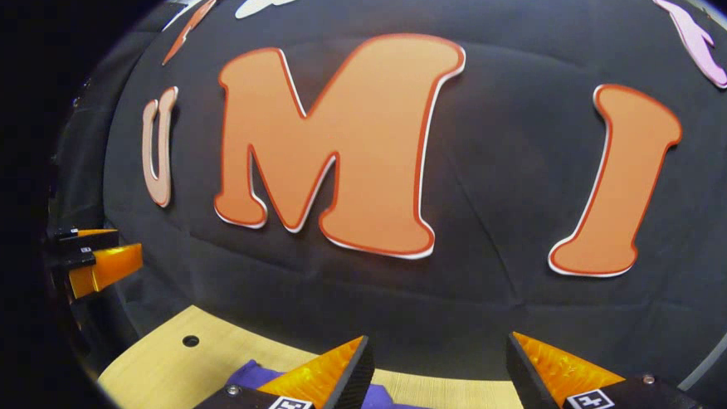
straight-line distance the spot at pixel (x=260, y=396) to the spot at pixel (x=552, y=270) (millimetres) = 157
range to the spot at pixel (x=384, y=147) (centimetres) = 11.8
